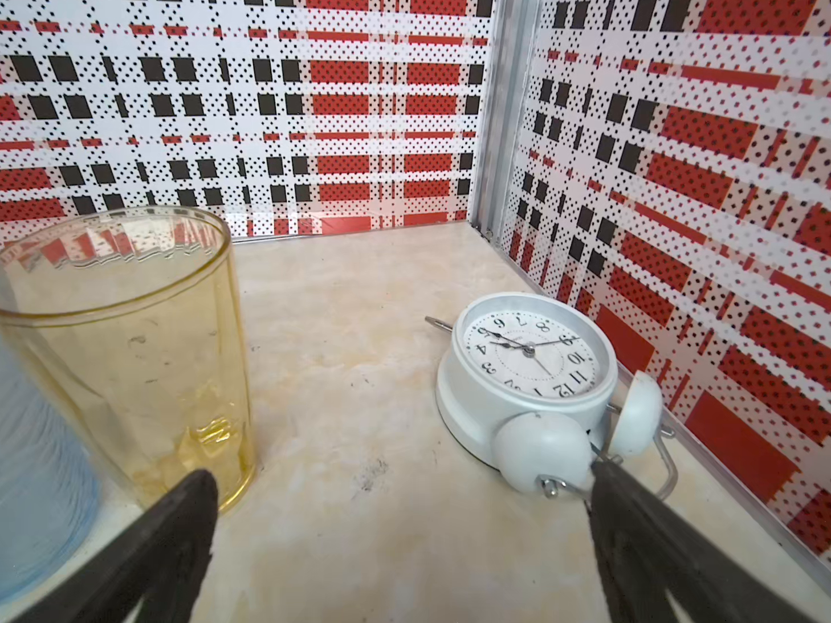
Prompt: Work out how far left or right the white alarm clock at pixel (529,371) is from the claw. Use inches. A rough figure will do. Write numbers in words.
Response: Right by three inches.

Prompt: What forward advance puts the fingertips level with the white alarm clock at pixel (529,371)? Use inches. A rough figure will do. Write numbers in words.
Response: Five inches.

